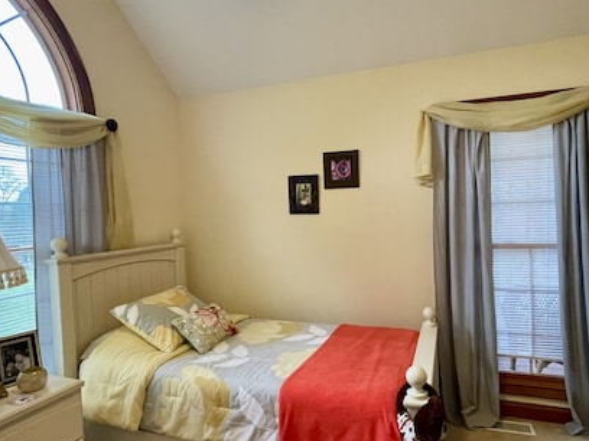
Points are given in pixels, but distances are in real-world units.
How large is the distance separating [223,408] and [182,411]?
9.1 inches

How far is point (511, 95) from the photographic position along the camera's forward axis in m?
2.54

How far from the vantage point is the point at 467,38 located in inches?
101

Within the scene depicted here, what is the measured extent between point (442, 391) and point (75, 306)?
2410 millimetres

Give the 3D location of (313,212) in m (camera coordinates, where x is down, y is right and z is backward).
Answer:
(-0.06, 0.16, -3.13)

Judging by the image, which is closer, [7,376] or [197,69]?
[7,376]

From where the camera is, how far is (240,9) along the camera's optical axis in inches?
110

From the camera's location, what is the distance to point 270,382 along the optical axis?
198 cm

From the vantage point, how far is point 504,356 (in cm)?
265

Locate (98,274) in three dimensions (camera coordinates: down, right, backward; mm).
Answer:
(347, -1233, -2693)

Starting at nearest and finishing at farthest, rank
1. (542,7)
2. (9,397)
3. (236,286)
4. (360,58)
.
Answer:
1. (9,397)
2. (542,7)
3. (360,58)
4. (236,286)

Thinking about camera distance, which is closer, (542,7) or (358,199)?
(542,7)

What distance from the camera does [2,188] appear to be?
7.88 feet

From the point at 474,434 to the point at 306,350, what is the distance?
4.07 feet

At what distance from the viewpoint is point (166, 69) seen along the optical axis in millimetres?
3422

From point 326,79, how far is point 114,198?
1.75 m

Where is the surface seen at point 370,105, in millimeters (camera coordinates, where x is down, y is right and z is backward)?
(-838, 564, -2932)

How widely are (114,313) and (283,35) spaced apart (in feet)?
7.12

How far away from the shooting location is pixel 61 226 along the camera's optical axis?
2632 millimetres

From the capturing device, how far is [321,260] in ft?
10.3

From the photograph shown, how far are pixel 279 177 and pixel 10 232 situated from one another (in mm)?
1749

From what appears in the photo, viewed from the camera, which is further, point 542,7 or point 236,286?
point 236,286

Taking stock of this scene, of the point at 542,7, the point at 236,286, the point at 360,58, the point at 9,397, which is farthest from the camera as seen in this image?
the point at 236,286
